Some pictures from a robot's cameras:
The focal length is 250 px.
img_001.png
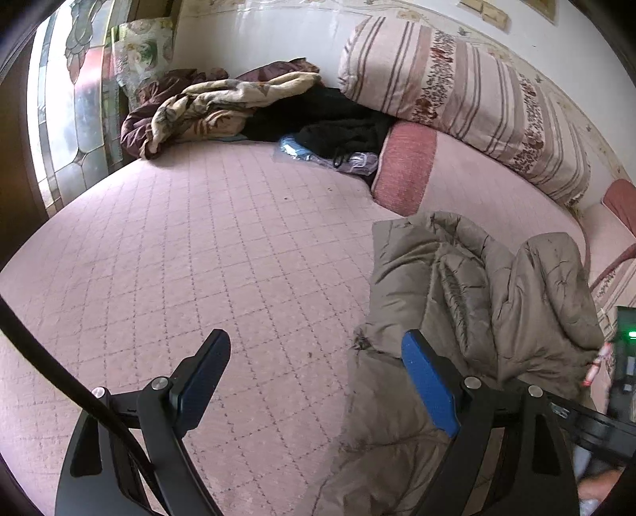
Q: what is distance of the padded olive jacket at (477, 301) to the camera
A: 0.209 m
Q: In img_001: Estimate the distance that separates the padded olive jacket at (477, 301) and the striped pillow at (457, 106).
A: 0.471 m
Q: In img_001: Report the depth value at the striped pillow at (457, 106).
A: 0.402 m
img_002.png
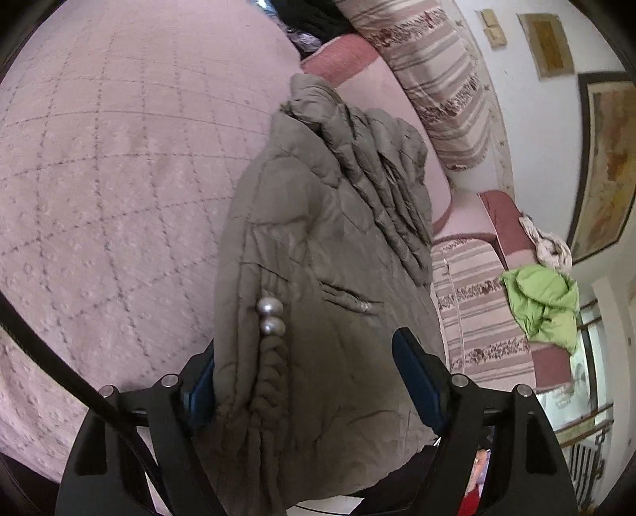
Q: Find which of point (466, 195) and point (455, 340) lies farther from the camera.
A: point (466, 195)
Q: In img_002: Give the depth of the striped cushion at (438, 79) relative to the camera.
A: 0.505 m
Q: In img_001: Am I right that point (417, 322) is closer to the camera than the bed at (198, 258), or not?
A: yes
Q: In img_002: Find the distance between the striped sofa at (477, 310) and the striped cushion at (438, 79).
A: 0.815 m
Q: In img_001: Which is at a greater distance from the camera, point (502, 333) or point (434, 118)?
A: point (434, 118)
